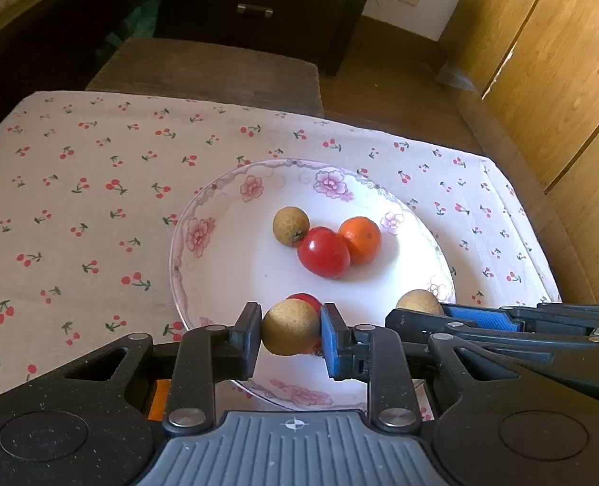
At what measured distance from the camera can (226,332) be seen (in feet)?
0.363

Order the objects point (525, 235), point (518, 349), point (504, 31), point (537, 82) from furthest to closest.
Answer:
point (504, 31) → point (537, 82) → point (525, 235) → point (518, 349)

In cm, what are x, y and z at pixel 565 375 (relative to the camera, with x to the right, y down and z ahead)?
(7.2, 3.7, 7.1)

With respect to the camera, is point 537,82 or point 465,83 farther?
point 465,83

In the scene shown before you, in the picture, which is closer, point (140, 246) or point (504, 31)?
point (140, 246)

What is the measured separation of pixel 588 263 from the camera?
1.888ft

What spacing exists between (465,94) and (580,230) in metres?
0.659

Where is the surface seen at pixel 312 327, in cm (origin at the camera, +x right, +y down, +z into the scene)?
(0.5, 3.4, 14.0)

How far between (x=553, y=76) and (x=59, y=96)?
101.3 cm

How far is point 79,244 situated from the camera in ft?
0.689

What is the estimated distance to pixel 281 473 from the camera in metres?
0.048

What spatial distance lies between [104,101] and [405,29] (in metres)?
1.268

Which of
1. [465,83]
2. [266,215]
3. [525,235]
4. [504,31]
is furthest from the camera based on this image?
[465,83]

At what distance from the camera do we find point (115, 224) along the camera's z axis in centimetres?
22.9

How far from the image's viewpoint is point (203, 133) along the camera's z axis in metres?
0.309

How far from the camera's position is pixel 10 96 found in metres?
0.288

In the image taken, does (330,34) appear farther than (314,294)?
Yes

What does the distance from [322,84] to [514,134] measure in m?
0.563

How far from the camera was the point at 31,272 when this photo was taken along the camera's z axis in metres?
0.185

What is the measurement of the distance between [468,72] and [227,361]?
1264 mm

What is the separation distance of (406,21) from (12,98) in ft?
4.366

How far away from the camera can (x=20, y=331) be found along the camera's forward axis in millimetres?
161

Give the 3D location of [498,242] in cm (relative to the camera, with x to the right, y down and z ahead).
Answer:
(20.1, 0.1, 32.1)
